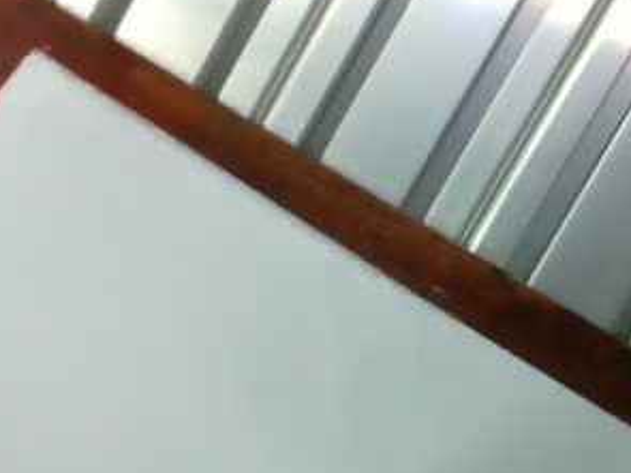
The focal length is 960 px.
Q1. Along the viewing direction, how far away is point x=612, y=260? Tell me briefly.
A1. The camera sees point x=612, y=260 at a depth of 308 mm.

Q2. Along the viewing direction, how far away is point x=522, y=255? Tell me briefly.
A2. The camera sees point x=522, y=255 at a depth of 311 mm.

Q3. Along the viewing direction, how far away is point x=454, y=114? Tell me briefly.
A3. The camera sees point x=454, y=114 at a depth of 314 mm.

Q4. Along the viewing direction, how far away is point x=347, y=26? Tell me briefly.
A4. The camera sees point x=347, y=26 at a depth of 317 mm.

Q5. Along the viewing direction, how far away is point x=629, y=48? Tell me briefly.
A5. The camera sees point x=629, y=48 at a depth of 309 mm.

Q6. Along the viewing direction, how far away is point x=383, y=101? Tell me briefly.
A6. The camera sees point x=383, y=101 at a depth of 316 mm.

